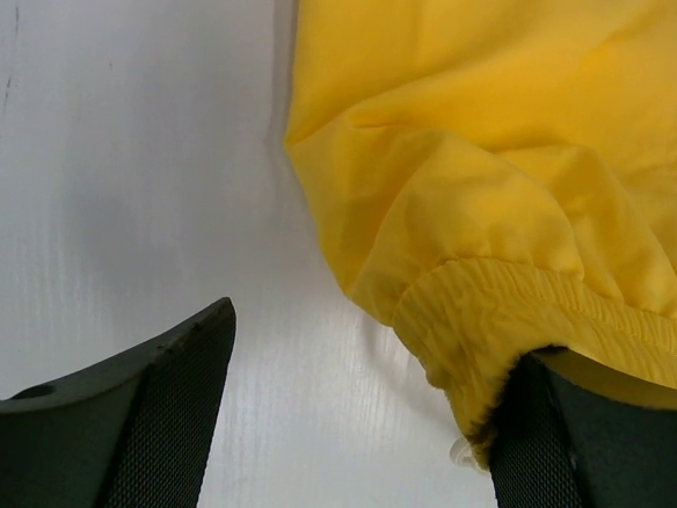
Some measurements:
When the point at column 452, row 173 and the point at column 566, row 125 are compared by camera distance, the farther is the point at column 566, row 125.
The scene depth at the point at column 385, row 396 is 22.8 centimetres.
The estimated depth of the point at column 279, row 223 from the camera is 20.5 centimetres.
The point at column 150, row 342 appears at a camera distance of 10.7 centimetres.
The image puts the point at column 506, row 328 at a depth of 10.9 centimetres.
From where the picture was taken, the point at column 215, row 335 is about 13.0 centimetres away.
